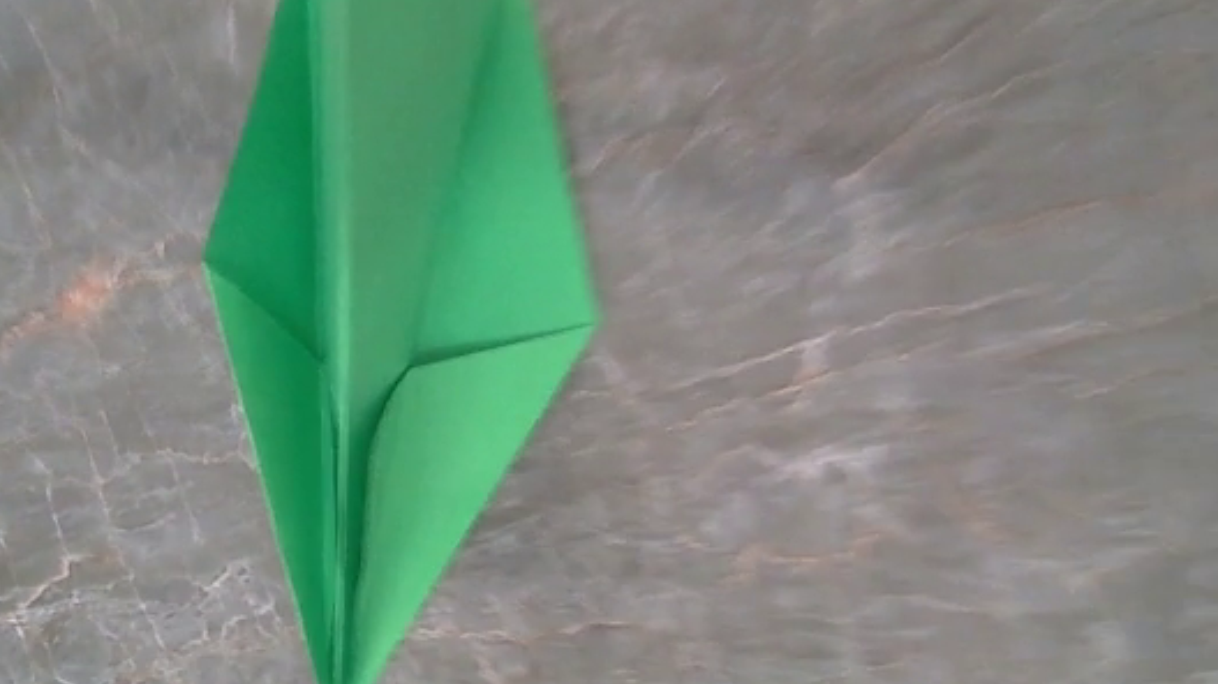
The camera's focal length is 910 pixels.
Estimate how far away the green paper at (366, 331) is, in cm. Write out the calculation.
True span: about 9.5 cm
Endpoints: (232, 361), (589, 283)
Span in pixels = sqrt((589 - 232)^2 + (361 - 283)^2) = 365 px
Distance = focal length * true span / span in pixels = 910 * 9.5 / 365 = 23.7 cm
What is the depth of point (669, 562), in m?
0.246
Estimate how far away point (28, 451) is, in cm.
24.8
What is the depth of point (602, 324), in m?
0.242
